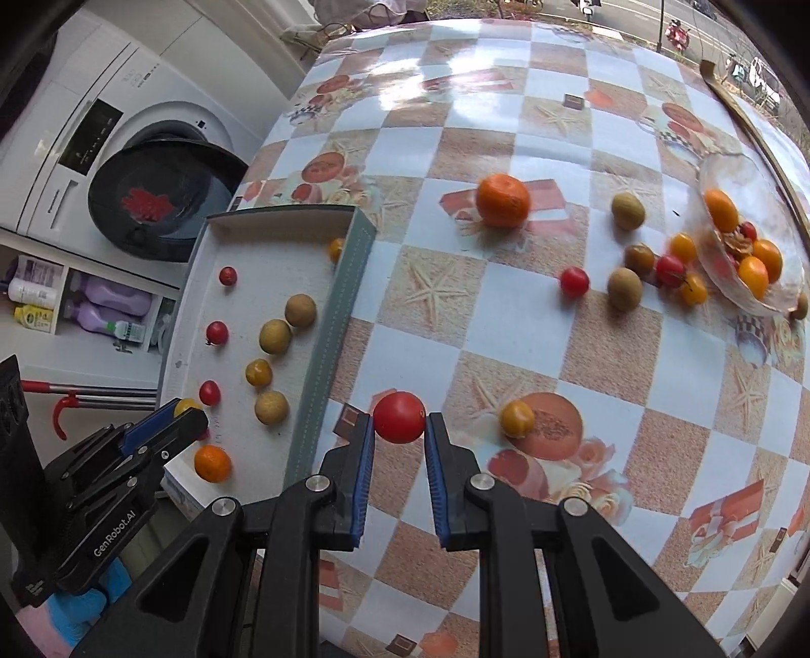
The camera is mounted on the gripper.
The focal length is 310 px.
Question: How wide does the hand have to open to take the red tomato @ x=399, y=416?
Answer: 2.1 centimetres

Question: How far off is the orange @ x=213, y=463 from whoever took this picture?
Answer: 22.9 centimetres

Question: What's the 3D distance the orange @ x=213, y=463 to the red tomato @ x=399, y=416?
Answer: 21.6 centimetres

